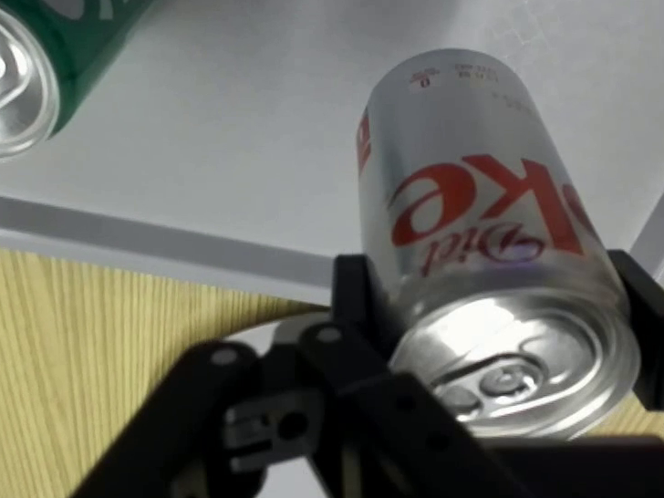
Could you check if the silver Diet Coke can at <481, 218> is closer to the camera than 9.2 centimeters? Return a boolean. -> False
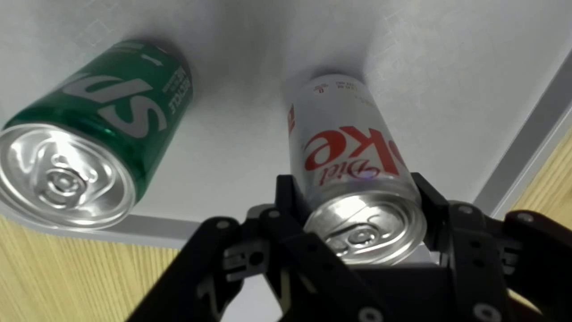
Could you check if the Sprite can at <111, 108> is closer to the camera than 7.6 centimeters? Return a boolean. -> False
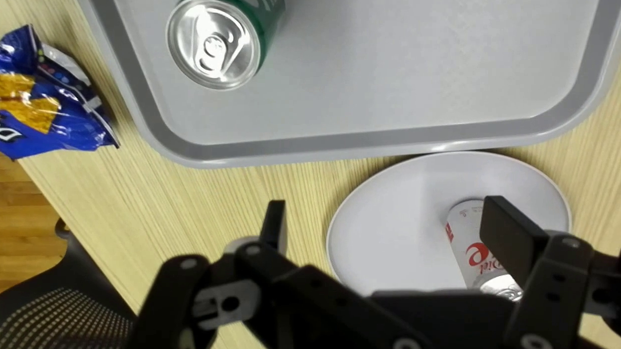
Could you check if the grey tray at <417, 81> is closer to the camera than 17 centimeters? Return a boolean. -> False
